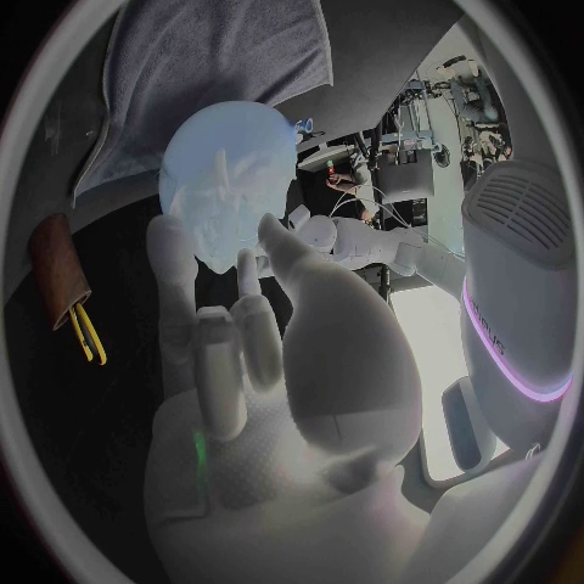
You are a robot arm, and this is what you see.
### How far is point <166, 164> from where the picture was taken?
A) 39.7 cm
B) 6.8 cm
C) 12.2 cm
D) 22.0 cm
C) 12.2 cm

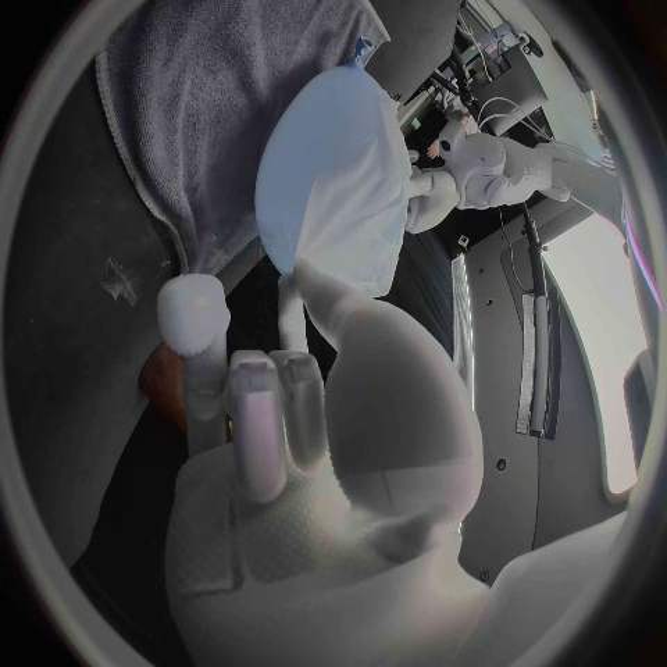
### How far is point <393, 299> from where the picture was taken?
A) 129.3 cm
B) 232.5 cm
A) 129.3 cm

